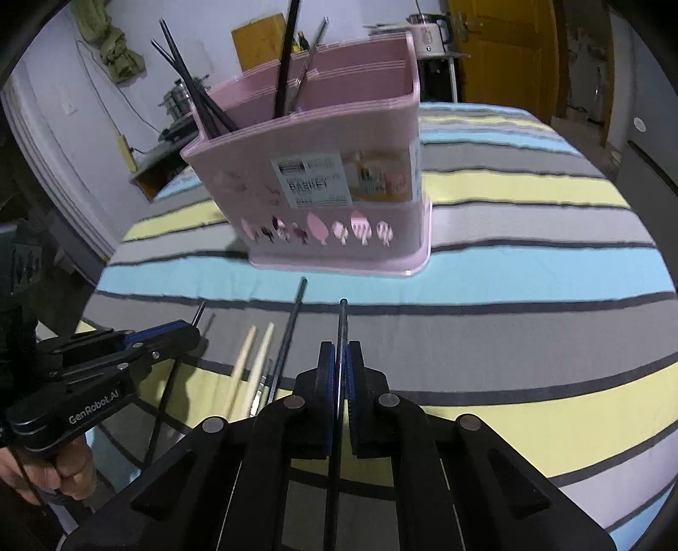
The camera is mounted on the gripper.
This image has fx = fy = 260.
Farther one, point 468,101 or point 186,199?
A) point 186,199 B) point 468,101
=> B
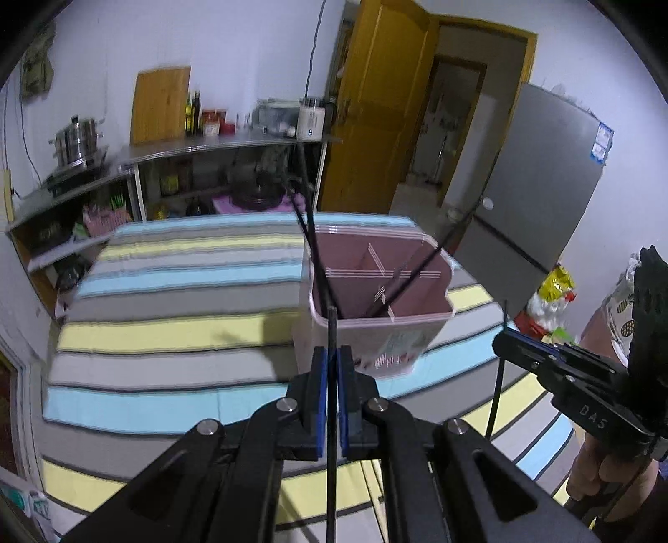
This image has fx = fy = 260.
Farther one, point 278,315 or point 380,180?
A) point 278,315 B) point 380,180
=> B
